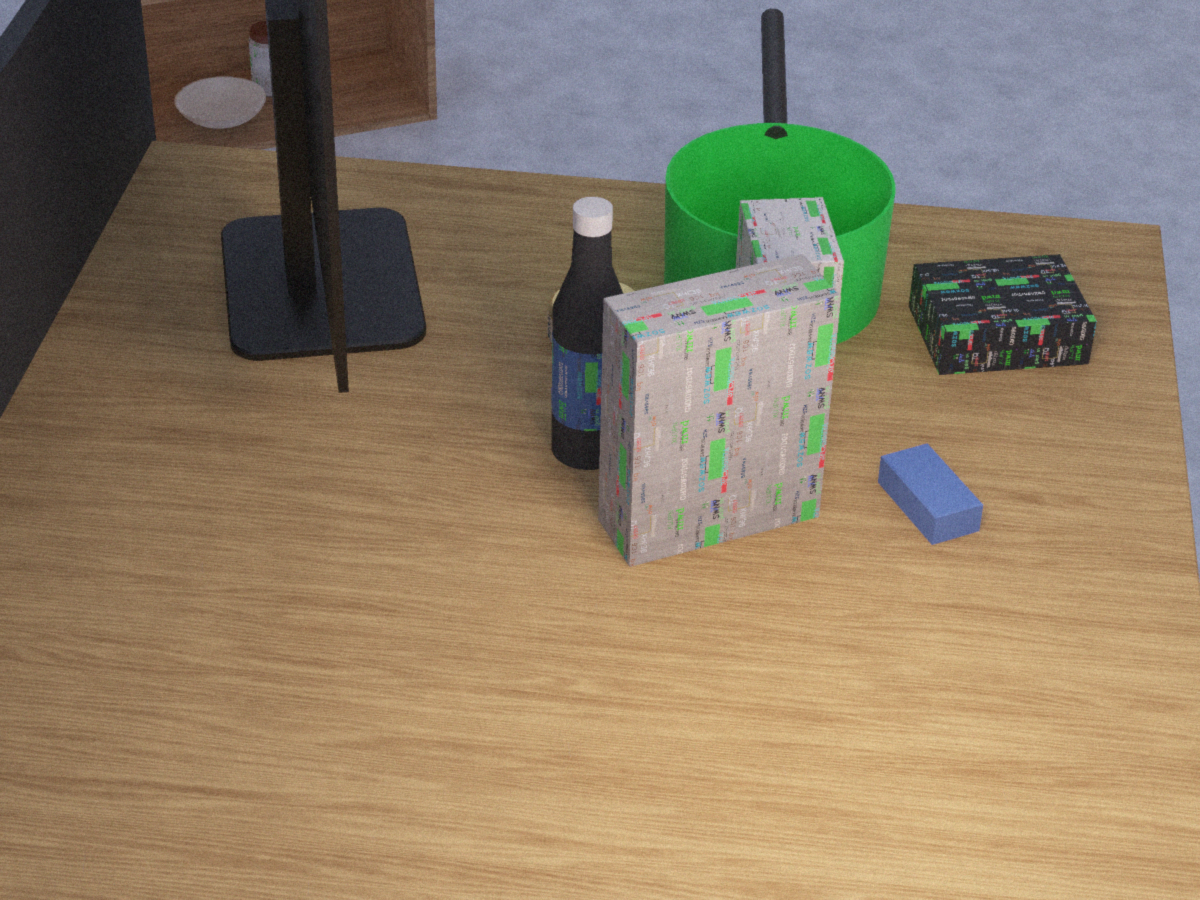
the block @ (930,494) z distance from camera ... 6.1 ft
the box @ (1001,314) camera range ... 6.6 ft
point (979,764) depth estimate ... 5.4 ft
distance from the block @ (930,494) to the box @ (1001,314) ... 0.8 ft
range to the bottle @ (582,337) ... 6.0 ft
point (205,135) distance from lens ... 12.6 ft
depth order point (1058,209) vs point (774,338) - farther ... Point (1058,209)
